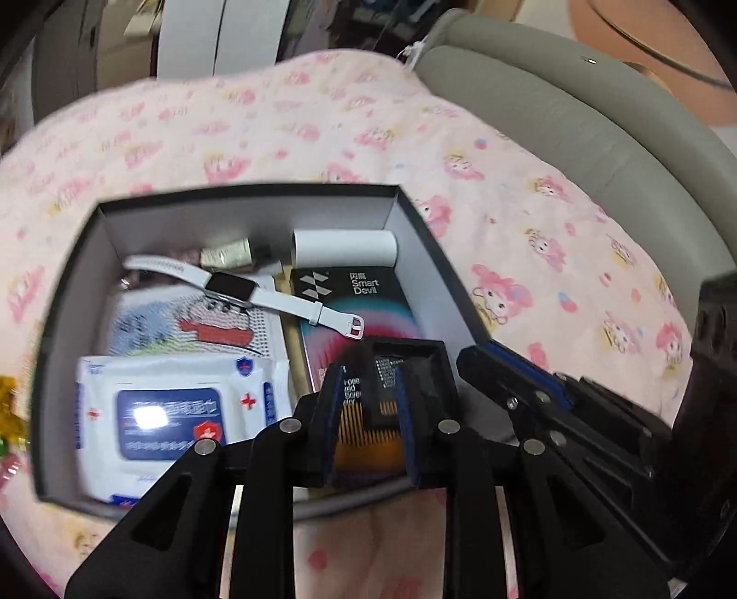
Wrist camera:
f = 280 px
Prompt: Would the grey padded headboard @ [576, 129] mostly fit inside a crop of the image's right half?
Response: yes

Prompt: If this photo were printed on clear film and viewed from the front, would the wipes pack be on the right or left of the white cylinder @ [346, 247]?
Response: left

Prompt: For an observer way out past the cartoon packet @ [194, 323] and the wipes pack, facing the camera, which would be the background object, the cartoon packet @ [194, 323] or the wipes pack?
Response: the wipes pack

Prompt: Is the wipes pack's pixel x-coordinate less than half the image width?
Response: yes

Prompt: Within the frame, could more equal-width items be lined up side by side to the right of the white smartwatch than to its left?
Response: yes

